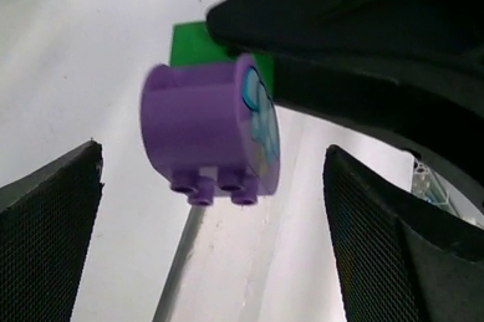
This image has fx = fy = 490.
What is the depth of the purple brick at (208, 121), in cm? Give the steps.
True size ≈ 4.1 cm
Endpoints: (201, 64), (217, 190)
Apparent size = sqrt((217 - 201)^2 + (190 - 64)^2) = 127 px
Distance from the camera = focal length * true size / apparent size = 490 * 4.1 / 127 = 15.8 cm
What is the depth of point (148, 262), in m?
0.36
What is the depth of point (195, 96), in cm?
14.7
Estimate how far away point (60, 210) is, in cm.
11.4
